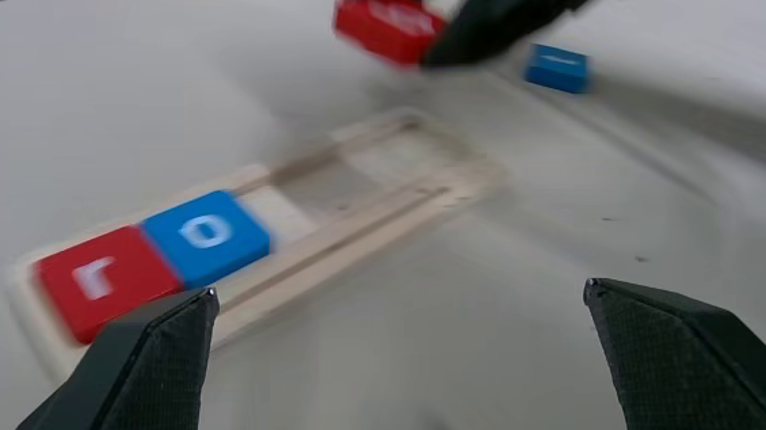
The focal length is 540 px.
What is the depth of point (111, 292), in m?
0.15
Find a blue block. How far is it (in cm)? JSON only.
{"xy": [557, 67], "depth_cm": 28.0}
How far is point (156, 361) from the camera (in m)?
0.07
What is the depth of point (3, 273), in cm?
15.9
